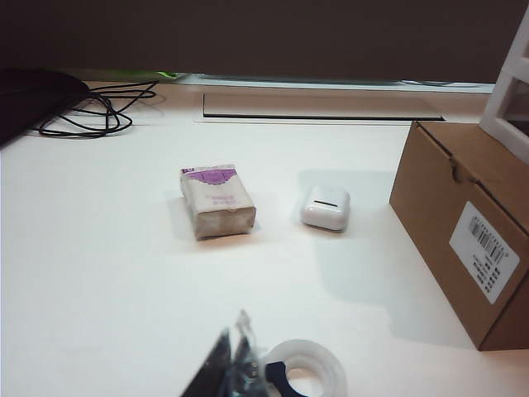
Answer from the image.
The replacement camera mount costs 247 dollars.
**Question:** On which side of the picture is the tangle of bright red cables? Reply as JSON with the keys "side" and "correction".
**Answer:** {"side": "left", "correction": "The cables are black, not bright red."}

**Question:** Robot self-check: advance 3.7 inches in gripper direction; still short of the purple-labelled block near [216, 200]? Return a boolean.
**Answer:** True

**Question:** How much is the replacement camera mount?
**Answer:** 247 dollars

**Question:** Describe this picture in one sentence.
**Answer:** A white tabletop holds a small wrapped packet with purple markings, a small rounded white case, a white ring-shaped object, a cardboard box and some black cables.

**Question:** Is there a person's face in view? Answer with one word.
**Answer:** No

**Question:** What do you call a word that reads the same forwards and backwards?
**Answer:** A palindrome

